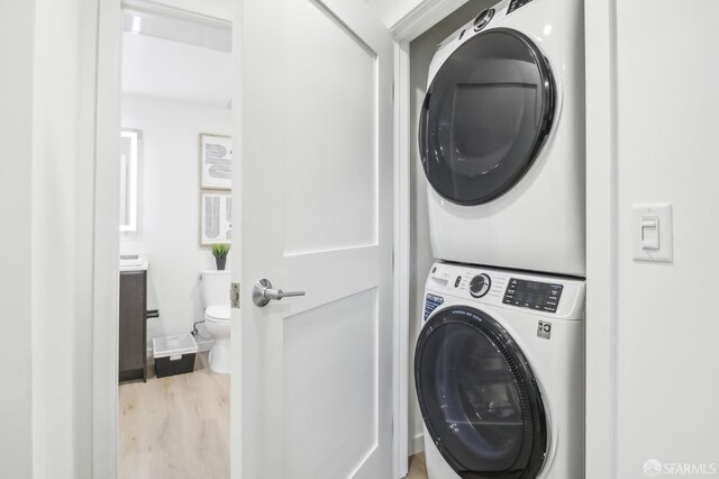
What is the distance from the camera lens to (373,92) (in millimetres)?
1379

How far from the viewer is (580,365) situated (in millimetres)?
885

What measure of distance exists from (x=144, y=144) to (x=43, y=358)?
2.77 m

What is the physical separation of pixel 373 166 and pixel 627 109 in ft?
2.71

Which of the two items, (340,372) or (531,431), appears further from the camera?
(340,372)

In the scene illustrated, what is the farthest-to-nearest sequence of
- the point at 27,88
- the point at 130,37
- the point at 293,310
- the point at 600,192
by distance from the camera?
1. the point at 130,37
2. the point at 293,310
3. the point at 600,192
4. the point at 27,88

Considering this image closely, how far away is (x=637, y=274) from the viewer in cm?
75

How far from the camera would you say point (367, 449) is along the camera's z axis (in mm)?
1357

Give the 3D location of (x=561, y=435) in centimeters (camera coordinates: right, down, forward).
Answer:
(51, 50, 88)

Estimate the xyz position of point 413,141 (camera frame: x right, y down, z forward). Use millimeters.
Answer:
(270, -487, 1716)

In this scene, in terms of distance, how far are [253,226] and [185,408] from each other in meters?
1.90

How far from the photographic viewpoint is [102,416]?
122 cm

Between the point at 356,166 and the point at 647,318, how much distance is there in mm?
942

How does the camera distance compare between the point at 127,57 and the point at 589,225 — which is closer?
the point at 589,225

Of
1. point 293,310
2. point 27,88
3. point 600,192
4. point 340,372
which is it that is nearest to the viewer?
point 27,88

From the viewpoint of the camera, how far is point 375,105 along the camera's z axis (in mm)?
1384

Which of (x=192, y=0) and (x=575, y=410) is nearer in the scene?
(x=575, y=410)

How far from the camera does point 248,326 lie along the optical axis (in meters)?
0.85

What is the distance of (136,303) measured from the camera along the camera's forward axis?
2471mm

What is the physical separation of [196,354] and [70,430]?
6.21 ft

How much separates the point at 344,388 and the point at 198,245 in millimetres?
2455

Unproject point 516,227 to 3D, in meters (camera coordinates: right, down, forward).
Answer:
(0.47, -0.04, 1.04)

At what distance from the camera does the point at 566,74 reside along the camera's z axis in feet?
2.95
